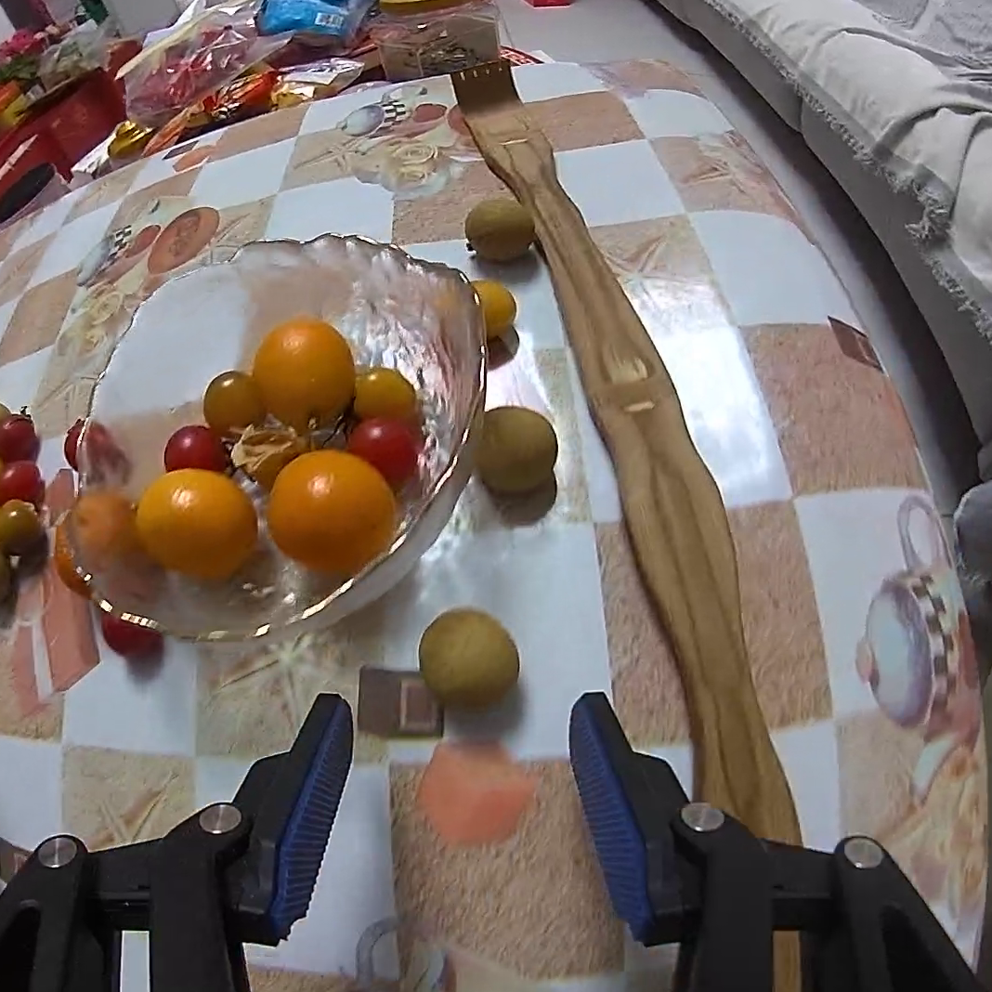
Looking at the picture, what's the actual width of the green fruit seen at column 470, row 659?
Somewhere near 0.026 m.
Distance from camera: which is greater, the long wooden stick or the tan round fruit seen at column 501, row 230?
That's the tan round fruit.
Along the viewing direction, how far away is the green fruit seen at column 470, row 659?
Roughly 0.139 m.
